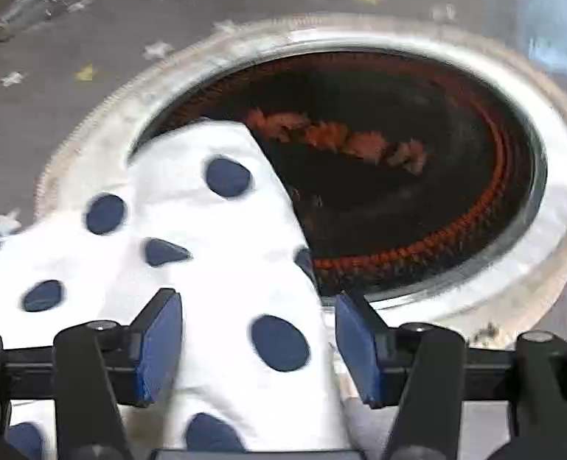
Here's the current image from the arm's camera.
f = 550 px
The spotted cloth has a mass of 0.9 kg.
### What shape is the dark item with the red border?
It is round.

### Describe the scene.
A white cloth with navy spots is in front of the gripper, partly covering a round, dark item with red decoration and a pale rim. They are on a grey surface with scattered star shapes, and the gripper's fingers show at the bottom of the view.

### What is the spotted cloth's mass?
The spotted cloth's mass is 0.9 kg.

### How far into the scene is the surface at column 254, row 108, counting from the camera? Don't use digits.
Thirty-five centimetres

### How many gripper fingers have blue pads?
Two gripper fingers have blue pads.

